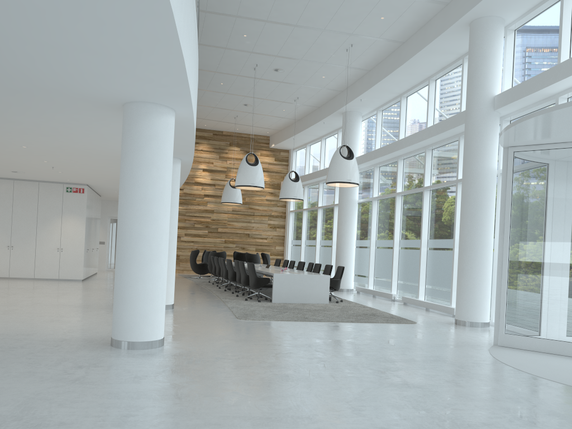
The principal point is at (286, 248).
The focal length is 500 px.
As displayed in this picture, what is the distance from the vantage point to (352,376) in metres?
5.42

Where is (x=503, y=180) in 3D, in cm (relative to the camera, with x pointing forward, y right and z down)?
(783, 344, -109)

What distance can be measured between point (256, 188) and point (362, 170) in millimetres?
4482

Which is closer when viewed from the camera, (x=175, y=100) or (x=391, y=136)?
(x=175, y=100)

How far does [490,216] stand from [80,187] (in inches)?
480

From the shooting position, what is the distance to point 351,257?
16.9 m

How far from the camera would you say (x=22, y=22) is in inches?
160

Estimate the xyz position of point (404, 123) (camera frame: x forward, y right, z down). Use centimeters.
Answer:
(1479, 354, -374)

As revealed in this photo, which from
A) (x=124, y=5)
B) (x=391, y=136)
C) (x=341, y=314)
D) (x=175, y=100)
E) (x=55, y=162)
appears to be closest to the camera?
(x=124, y=5)

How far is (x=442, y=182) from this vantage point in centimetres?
1268

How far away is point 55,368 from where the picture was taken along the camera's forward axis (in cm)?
512

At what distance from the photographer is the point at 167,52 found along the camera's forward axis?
14.9ft

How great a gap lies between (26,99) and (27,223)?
1022 cm

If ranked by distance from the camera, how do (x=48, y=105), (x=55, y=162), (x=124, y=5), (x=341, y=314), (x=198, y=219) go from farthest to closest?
1. (x=198, y=219)
2. (x=55, y=162)
3. (x=341, y=314)
4. (x=48, y=105)
5. (x=124, y=5)

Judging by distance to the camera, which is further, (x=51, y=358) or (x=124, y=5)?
(x=51, y=358)

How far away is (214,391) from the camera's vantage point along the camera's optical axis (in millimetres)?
4599

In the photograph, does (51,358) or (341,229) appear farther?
(341,229)

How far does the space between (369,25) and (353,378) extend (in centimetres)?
926

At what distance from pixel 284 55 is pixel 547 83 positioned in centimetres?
743

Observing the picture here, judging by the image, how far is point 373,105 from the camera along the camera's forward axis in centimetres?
1605

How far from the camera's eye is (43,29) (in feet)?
13.7

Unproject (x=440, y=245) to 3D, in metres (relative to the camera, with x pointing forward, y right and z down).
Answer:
(12.61, 3.93, -0.08)

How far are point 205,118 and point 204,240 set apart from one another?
552cm
